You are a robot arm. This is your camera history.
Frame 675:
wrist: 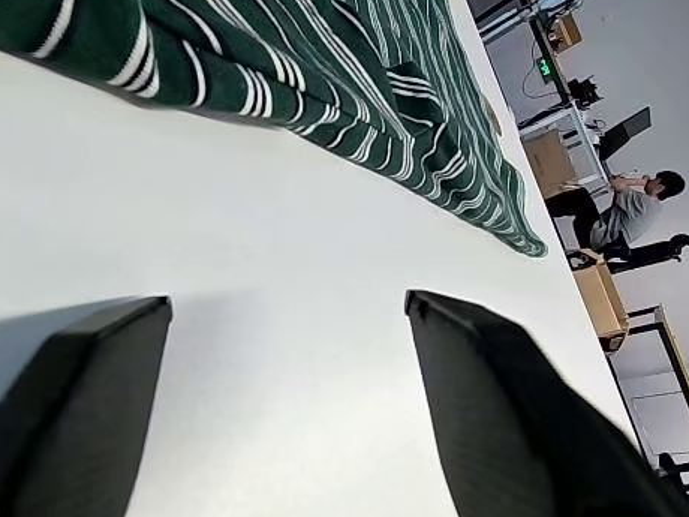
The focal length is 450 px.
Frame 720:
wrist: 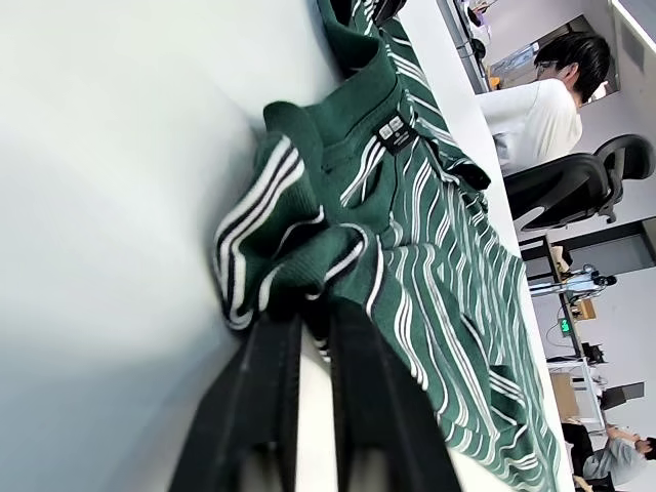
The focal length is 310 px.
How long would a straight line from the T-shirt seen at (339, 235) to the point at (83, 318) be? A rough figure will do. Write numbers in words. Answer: Three inches
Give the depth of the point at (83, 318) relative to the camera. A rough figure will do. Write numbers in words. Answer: Three inches
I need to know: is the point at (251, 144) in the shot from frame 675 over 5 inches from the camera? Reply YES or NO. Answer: YES
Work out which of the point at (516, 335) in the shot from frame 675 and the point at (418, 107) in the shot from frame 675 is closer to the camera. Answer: The point at (516, 335) in the shot from frame 675
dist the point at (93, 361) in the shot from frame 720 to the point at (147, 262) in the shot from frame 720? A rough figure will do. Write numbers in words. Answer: One inch
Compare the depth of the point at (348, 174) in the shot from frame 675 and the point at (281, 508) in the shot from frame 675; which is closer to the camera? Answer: The point at (281, 508) in the shot from frame 675
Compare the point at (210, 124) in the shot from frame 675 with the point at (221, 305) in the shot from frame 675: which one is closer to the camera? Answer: The point at (221, 305) in the shot from frame 675
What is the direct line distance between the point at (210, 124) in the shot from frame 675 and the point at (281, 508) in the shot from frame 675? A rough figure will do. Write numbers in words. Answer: Five inches
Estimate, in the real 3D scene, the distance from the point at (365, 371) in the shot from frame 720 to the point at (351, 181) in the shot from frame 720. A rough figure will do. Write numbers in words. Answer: Four inches
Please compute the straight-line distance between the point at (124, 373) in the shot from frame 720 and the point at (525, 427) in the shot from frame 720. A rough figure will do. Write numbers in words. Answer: Eleven inches
